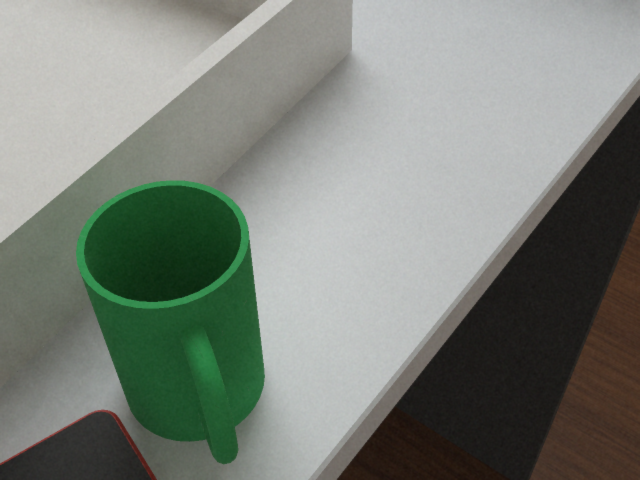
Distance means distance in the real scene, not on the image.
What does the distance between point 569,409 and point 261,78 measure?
1012mm

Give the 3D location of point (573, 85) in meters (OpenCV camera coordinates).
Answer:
(0.167, -0.102, 0.534)

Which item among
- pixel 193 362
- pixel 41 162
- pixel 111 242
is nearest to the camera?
pixel 193 362

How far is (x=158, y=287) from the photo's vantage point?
1.237 feet

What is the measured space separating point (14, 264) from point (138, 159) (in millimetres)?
82

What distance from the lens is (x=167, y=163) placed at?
16.85 inches

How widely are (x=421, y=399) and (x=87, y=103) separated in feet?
2.811

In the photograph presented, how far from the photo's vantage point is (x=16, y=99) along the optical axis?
20.71 inches

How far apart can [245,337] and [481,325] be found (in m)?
0.744

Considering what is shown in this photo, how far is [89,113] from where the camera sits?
1.692ft

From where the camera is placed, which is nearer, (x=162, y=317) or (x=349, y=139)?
(x=162, y=317)

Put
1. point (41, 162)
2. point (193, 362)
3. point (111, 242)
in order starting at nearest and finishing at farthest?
point (193, 362) → point (111, 242) → point (41, 162)

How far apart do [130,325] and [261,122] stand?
0.732 ft

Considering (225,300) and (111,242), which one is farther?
(111,242)

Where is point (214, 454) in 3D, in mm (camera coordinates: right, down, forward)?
(-41, 83, 312)

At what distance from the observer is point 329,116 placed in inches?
20.30

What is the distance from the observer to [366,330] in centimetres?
40.5

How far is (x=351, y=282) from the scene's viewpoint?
425 millimetres

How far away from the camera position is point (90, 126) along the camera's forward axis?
0.507 meters

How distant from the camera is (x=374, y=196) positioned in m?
0.467

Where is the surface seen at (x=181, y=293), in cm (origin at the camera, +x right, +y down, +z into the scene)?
(-6.6, 2.5, 38.6)

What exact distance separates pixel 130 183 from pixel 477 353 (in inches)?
29.95
